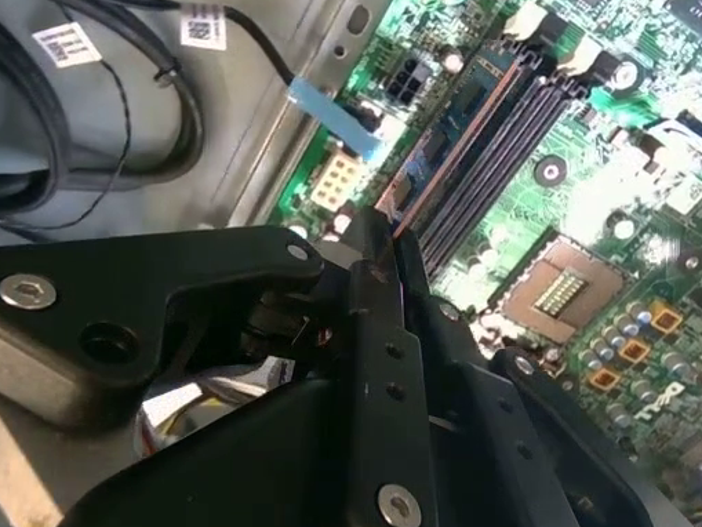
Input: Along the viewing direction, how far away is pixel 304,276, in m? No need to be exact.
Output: around 0.11m
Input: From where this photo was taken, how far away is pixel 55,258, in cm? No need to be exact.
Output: around 8cm
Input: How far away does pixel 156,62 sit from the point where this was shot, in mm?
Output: around 177mm
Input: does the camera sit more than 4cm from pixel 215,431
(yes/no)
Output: yes
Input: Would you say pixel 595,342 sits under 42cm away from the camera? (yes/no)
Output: yes
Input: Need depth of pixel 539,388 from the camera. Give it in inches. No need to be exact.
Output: around 4in
